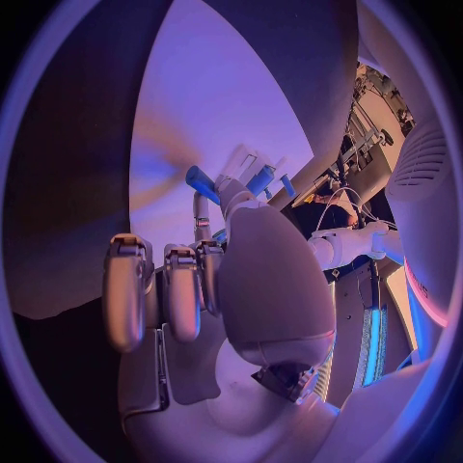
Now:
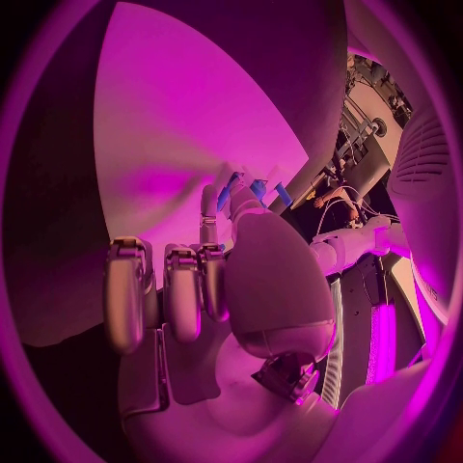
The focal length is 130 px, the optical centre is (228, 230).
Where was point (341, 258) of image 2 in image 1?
[338, 255]
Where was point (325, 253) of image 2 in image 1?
[323, 248]
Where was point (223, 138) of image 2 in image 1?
[242, 123]
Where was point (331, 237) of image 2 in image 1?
[329, 234]
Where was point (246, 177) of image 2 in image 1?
[258, 162]
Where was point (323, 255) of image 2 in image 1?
[321, 249]
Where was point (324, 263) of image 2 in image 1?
[321, 258]
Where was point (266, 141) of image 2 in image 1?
[278, 132]
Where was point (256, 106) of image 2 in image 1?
[272, 100]
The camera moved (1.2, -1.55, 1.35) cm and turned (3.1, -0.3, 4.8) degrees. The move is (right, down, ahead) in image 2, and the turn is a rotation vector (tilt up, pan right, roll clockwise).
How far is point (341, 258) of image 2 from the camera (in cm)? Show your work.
Same point in image 1: (338, 255)
Lens distortion: too large to triangulate
Depth by eye ≈ 31.2 cm
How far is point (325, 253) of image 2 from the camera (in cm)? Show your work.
Same point in image 1: (323, 248)
Lens distortion: too large to triangulate
Depth by eye ≈ 31.4 cm
